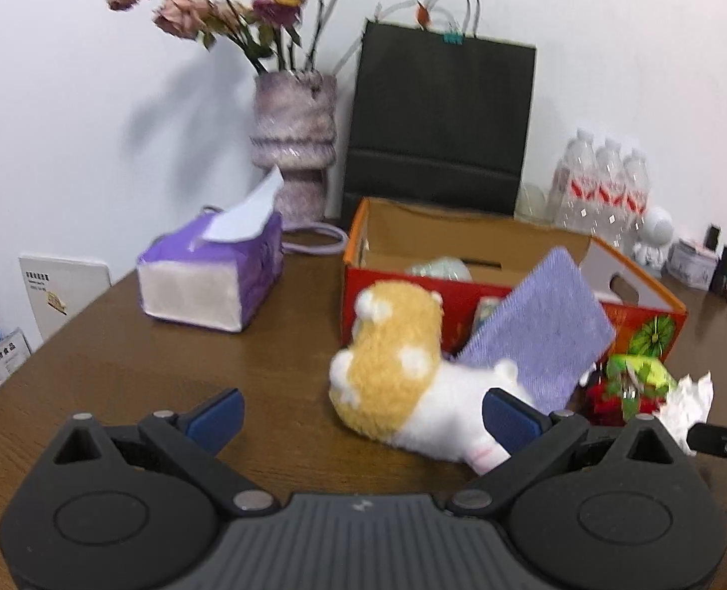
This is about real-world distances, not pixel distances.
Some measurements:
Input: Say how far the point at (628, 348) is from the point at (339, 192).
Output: 50.0 cm
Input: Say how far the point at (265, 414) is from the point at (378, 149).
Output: 40.5 cm
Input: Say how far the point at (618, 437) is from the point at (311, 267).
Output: 39.0 cm
